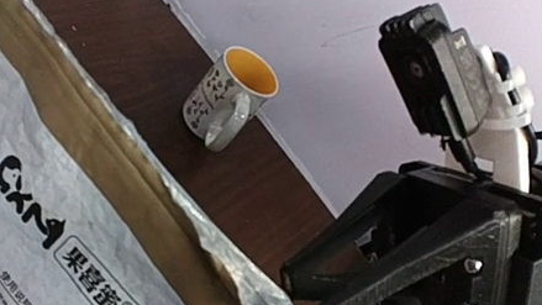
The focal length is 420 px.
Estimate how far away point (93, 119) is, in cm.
13.8
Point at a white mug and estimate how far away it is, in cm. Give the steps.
Position in the image: (237, 73)
Opposite edges: (193, 131), (263, 59)
Size in pixels = sqrt((263 - 193)^2 + (131 - 59)^2) = 100 px
Physical size: about 13.9 cm
Depth = focal length * physical size / size in pixels = 420 * 13.9 / 100 = 58.4 cm
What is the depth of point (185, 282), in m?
0.15
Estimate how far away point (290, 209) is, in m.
0.64
